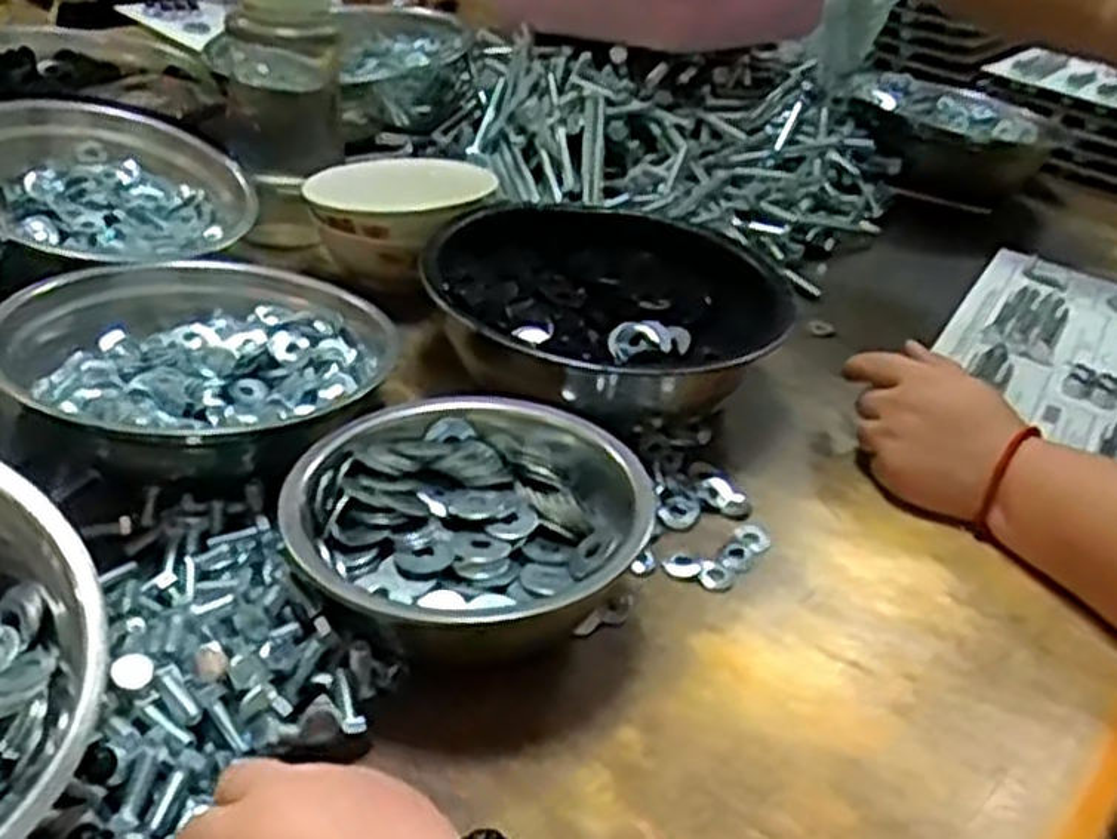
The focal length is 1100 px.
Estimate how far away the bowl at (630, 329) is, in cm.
74.1
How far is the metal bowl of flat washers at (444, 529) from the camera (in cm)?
55.0
